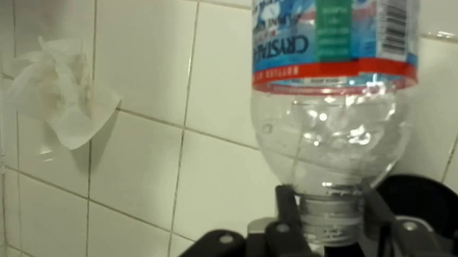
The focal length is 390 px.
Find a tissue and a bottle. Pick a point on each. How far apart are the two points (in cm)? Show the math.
Tissue: pixel (56, 94), depth ≈ 37.4 cm
Bottle: pixel (335, 17), depth ≈ 13.0 cm
Gap in the image plane ≈ 22.1 cm
Depth gap = 37.4 − 13.0 = 24.4 cm
Straight-line distance = √(gap in the image plane² + depth gap²) = √(22.1² + 24.4²) = 32.9 cm
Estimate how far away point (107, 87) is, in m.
0.38
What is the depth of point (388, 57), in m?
0.13
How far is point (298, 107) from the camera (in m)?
0.14
